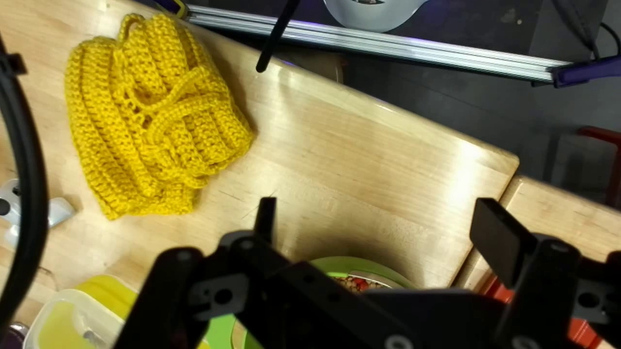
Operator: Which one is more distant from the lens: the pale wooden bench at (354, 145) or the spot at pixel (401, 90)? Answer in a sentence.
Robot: The spot at pixel (401, 90) is farther.
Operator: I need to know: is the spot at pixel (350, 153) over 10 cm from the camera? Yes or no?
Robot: yes
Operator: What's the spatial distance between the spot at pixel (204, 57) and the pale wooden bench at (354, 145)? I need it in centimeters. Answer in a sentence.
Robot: That's roughly 16.3 cm.
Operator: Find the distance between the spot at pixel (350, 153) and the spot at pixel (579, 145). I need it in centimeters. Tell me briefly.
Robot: Approximately 129.0 cm.
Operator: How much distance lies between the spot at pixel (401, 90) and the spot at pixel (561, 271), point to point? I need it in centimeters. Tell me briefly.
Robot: roughly 129.5 cm
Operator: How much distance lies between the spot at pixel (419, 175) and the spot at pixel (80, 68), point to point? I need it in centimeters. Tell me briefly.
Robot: About 33.2 cm, straight-line.
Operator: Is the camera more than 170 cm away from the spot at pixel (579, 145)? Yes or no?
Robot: no
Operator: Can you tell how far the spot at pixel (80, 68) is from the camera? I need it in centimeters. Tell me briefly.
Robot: Depth: 32.4 cm.
